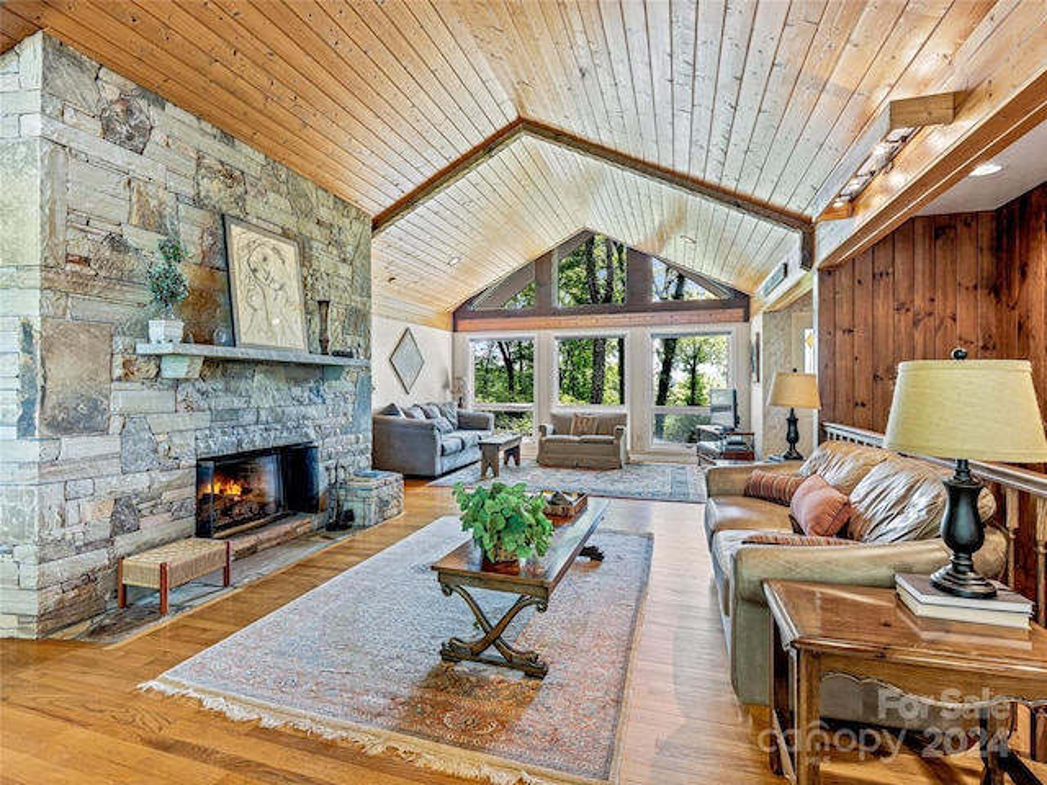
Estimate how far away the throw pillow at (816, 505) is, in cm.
242.6
